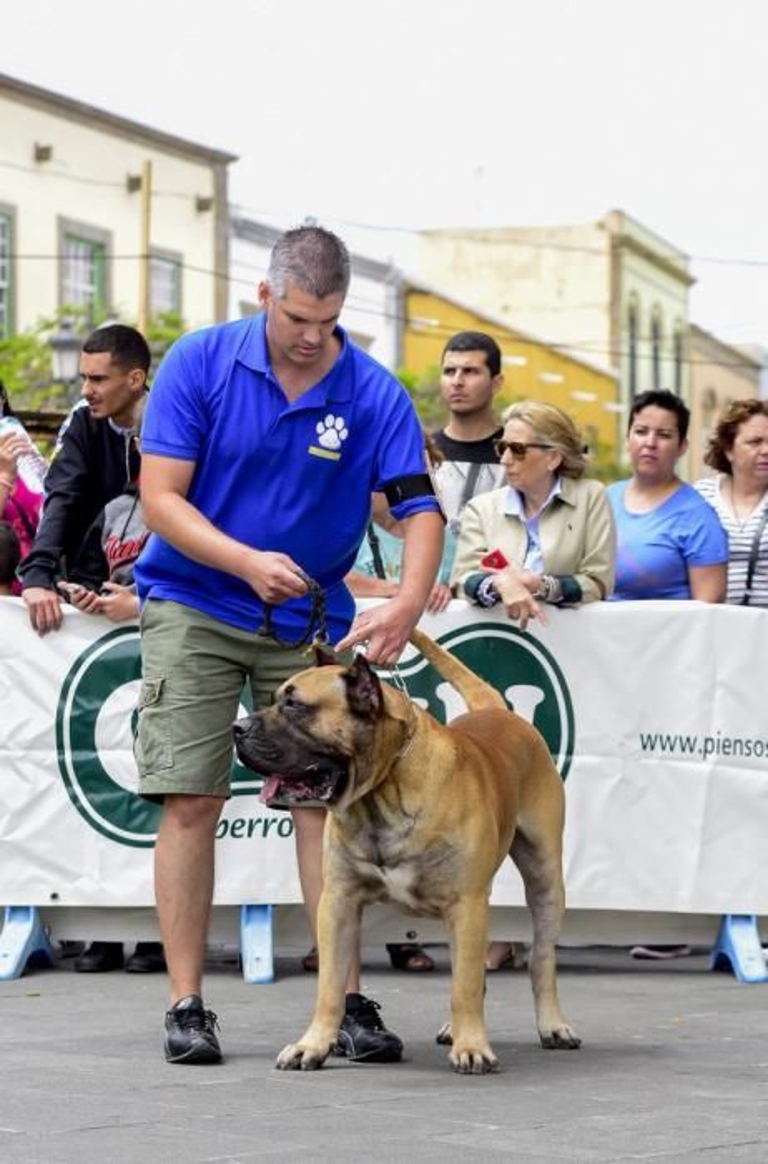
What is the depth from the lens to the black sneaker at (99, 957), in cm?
1301.3
